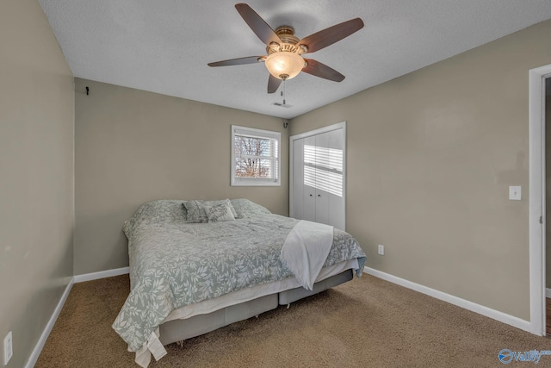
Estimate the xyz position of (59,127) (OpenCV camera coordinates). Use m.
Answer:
(-2.04, -0.53, 2.34)

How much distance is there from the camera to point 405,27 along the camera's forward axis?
2.06m

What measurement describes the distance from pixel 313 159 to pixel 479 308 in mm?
2818

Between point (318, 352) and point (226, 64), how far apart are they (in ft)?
7.67

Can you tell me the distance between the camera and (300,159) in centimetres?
458

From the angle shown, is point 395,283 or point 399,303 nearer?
point 399,303

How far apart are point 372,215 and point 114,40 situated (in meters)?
3.43

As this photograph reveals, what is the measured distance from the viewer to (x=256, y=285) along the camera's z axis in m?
1.98

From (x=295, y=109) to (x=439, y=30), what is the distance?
7.84 feet

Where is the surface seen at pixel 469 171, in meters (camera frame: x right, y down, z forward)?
(1.88, -0.12, 2.40)

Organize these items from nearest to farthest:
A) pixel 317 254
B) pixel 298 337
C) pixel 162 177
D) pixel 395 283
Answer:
pixel 298 337 < pixel 317 254 < pixel 395 283 < pixel 162 177

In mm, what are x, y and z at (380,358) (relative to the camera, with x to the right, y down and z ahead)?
(713, 1186, 1686)

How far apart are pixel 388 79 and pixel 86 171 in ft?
13.0

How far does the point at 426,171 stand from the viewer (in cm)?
274

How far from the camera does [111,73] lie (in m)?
2.92

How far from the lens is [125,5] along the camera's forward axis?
1.83 metres

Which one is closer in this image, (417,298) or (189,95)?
(417,298)

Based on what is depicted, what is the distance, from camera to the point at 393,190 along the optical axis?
3082mm

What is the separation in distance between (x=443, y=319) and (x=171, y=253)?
7.83 ft

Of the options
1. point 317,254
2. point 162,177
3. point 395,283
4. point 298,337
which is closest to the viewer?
point 298,337

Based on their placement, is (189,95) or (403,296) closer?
(403,296)

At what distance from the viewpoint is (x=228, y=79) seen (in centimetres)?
307

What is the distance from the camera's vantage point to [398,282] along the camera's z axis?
298 centimetres
